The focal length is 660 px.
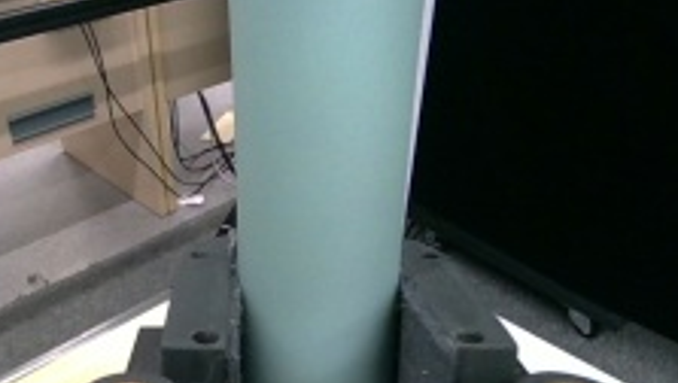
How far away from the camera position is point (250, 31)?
0.08 m

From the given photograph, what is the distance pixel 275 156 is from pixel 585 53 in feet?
4.61

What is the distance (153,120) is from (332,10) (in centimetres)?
174.1

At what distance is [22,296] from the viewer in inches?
60.74

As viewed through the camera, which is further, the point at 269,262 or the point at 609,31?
the point at 609,31

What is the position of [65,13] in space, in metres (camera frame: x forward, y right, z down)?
(1.101, -0.467, -0.304)

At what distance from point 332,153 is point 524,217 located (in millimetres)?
1574

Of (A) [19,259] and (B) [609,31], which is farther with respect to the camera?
(A) [19,259]

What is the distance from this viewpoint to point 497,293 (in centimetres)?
168.7

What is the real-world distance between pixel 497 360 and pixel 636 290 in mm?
1522

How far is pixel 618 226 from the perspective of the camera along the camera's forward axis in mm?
1447

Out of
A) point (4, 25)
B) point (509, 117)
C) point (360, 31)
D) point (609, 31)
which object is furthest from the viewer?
point (509, 117)

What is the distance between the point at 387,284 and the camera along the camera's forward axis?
92 mm

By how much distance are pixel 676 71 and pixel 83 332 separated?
1.29 meters

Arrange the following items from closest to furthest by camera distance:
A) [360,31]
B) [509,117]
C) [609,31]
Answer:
[360,31] → [609,31] → [509,117]

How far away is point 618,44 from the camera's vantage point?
1.33 metres

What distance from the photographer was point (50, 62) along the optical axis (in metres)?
1.47

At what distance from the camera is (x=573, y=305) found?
5.188ft

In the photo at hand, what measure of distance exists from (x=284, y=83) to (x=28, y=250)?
72.48 inches

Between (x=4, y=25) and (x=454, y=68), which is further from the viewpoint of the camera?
(x=454, y=68)

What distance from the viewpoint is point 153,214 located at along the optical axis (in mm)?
1893

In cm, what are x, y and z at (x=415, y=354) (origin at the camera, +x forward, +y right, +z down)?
(8.8, 1.0, 2.2)

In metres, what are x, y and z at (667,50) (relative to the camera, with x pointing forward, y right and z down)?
(1.286, 0.569, -0.243)
